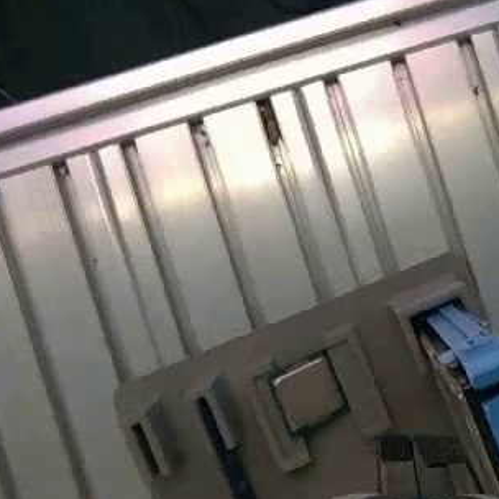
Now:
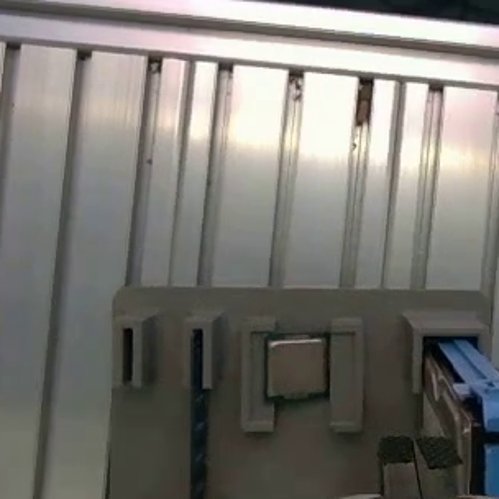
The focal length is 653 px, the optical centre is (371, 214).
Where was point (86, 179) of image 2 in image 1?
[42, 302]
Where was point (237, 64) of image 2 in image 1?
[137, 136]
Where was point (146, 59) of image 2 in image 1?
[51, 167]
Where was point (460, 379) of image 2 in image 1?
[447, 347]
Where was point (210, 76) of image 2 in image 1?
[117, 158]
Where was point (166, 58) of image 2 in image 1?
[69, 158]
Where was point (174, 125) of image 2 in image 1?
[103, 217]
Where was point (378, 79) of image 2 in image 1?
[273, 95]
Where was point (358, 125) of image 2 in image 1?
[274, 145]
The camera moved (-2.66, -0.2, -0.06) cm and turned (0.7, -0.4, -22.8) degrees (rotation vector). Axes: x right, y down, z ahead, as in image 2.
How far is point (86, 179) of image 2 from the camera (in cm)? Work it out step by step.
Match in image 1: (42, 302)
Lens distortion: small
Corrected for the turn = (42, 302) rotated by (-0.7, 0.4, 22.8) degrees = (38, 176)
Disparity in x = 38 − 86 = -48 px
Pixels from centre = 38 − 371 = -333 px
Depth = (focal length × move right − pixels from centre × move ahead) ÷ disparity = (653 × (-2.66) − (-333) × (-0.06)) ÷ (-48) = (-1736.98 − 19.98) ÷ (-48) = -1756.96 ÷ (-48) = 36.6 cm
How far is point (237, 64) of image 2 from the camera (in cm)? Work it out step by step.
Match in image 1: (137, 136)
Lens distortion: small
Corrected for the turn = (137, 136) rotated by (-0.7, 0.4, 22.8) degrees = (189, 61)
Disparity in x = 189 − 237 = -48 px
Pixels from centre = 189 − 371 = -182 px
Depth = (focal length × move right − pixels from centre × move ahead) ÷ disparity = (653 × (-2.66) − (-182) × (-0.06)) ÷ (-48) = (-1736.98 − 10.92) ÷ (-48) = -1747.9 ÷ (-48) = 36.4 cm
